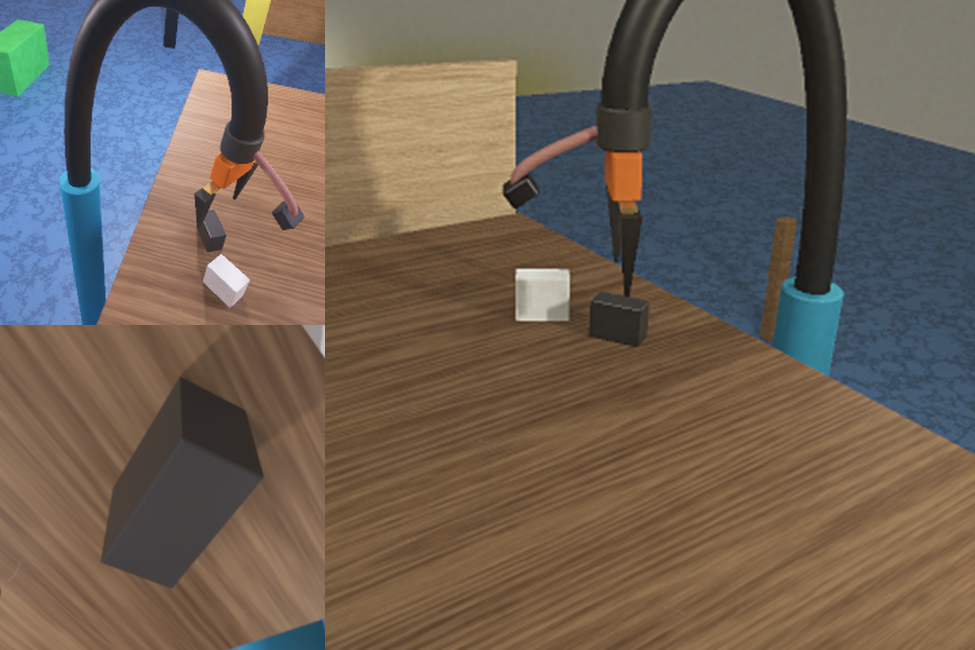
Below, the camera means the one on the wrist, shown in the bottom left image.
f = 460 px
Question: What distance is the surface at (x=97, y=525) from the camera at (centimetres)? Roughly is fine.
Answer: 25 cm

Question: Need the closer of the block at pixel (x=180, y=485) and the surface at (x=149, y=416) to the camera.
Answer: the block at pixel (x=180, y=485)

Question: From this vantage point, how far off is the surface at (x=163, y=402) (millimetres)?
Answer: 201 mm

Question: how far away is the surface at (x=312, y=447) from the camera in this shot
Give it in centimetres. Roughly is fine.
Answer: 21 cm

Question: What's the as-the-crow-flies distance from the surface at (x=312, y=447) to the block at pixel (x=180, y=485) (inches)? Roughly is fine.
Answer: 3 in

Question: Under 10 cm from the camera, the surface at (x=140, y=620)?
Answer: no

